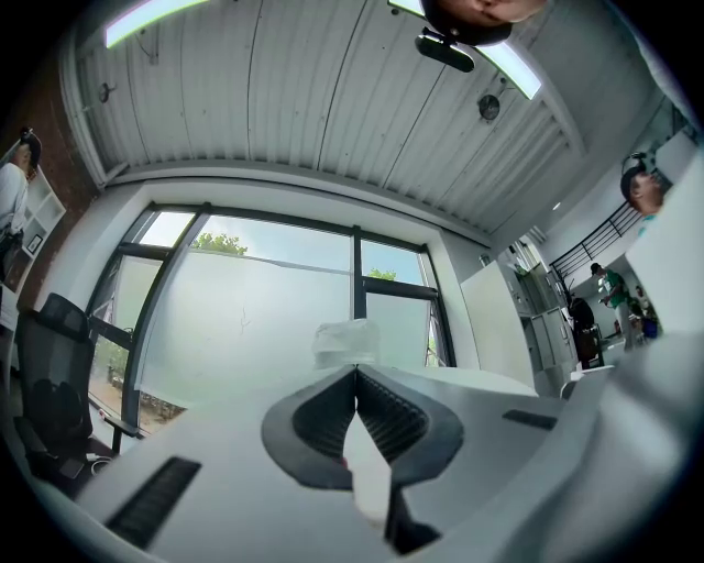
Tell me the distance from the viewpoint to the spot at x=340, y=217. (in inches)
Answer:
around 63.2 inches
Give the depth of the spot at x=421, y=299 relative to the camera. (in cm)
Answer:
around 158.3 centimetres
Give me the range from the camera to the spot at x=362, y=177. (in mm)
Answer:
around 1519 millimetres
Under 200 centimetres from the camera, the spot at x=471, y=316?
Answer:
yes
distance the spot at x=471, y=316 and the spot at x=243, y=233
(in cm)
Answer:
around 214.5 centimetres
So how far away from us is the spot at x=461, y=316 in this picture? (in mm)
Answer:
around 1287 millimetres
